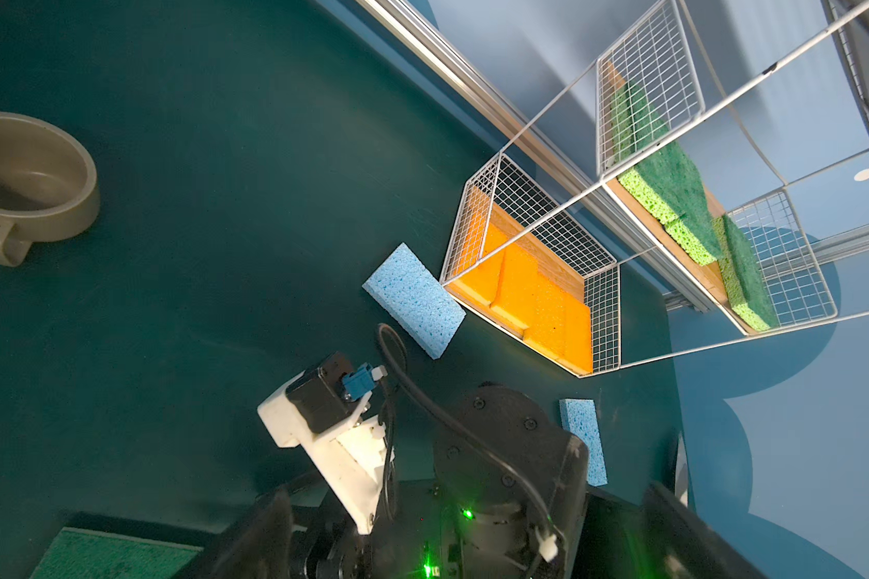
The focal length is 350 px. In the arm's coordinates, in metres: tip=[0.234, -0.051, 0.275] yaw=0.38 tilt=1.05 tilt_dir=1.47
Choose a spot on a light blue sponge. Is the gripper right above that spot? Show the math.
Light blue sponge: pixel (402, 285)
Spot straight below the gripper: (267, 463)
Offset right in the picture ≈ 0.099 m
Offset up in the picture ≈ 0.168 m
Picture right, in the arm's axes = (cos(yaw), sin(yaw)) = (cos(0.38), sin(0.38)) = (0.929, 0.371)
Picture up, in the arm's axes = (-sin(yaw), cos(yaw)) = (-0.371, 0.929)
Move = offset right × picture right + offset up × picture up = 0.099 × (0.929, 0.371) + 0.168 × (-0.371, 0.929) = (0.030, 0.193) m
Target = tip + move = (0.234, -0.051) + (0.030, 0.193) = (0.264, 0.142) m
Distance to move = √(0.030² + 0.193²) = 0.195 m
Lined up (within 0.02 m)? 0.195 ≥ 0.02, so no
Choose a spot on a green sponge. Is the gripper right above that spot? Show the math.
Green sponge: pixel (750, 302)
Spot straight below the gripper: (267, 463)
Offset right in the picture ≈ 0.363 m
Offset up in the picture ≈ 0.136 m
Picture right, in the arm's axes = (cos(yaw), sin(yaw)) = (cos(0.38), sin(0.38)) = (0.929, 0.371)
Picture up, in the arm's axes = (-sin(yaw), cos(yaw)) = (-0.371, 0.929)
Move = offset right × picture right + offset up × picture up = 0.363 × (0.929, 0.371) + 0.136 × (-0.371, 0.929) = (0.287, 0.261) m
Target = tip + move = (0.234, -0.051) + (0.287, 0.261) = (0.521, 0.210) m
Distance to move = √(0.287² + 0.261²) = 0.388 m
Lined up (within 0.02 m)? 0.388 ≥ 0.02, so no
